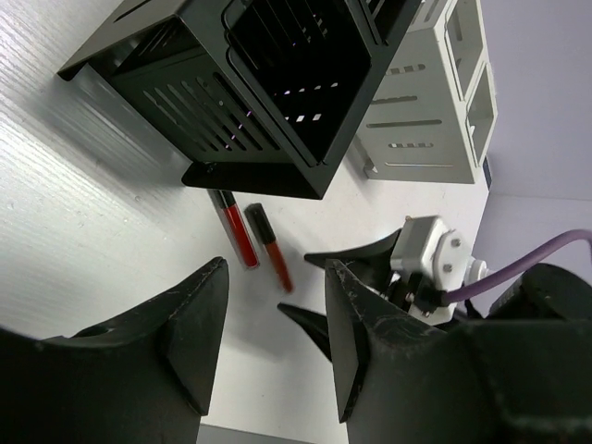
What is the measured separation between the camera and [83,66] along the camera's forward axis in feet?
0.703

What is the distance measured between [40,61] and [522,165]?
959mm

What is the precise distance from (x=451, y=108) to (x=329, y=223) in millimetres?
174

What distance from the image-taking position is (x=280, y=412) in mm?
400

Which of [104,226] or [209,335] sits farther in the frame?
[104,226]

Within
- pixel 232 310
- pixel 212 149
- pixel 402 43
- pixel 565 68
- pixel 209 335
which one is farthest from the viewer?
pixel 565 68

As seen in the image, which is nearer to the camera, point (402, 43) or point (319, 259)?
point (402, 43)

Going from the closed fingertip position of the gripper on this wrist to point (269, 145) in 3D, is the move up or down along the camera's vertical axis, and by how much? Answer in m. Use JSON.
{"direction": "up", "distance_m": 0.058}

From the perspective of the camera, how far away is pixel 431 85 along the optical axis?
30.9 cm

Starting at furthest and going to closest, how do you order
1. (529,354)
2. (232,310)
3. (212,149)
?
(232,310) > (212,149) > (529,354)

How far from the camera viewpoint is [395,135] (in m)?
0.381

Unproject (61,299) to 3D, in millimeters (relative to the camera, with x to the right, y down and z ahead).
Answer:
(-140, 45, 222)

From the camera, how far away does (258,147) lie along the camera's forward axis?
7.70 inches

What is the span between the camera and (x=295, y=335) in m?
0.402

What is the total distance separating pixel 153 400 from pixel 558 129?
0.904 meters

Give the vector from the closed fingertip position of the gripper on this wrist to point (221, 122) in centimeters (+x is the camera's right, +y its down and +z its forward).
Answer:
(-3.1, -7.2, 4.4)

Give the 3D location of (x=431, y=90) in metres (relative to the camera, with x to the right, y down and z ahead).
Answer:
(0.124, -0.117, 0.313)

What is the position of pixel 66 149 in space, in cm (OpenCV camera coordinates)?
(-13.2, -4.5, 21.3)

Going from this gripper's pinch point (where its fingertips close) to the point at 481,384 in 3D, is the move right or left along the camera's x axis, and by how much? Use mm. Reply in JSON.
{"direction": "right", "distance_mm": 24}

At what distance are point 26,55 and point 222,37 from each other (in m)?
0.135

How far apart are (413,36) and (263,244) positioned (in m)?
0.214

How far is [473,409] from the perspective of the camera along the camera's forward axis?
36 mm

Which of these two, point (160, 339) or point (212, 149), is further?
point (212, 149)

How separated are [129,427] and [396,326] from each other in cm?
5.6

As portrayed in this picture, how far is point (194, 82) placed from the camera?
0.546 feet

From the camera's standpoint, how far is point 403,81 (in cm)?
31.8

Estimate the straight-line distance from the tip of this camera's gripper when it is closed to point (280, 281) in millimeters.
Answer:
221
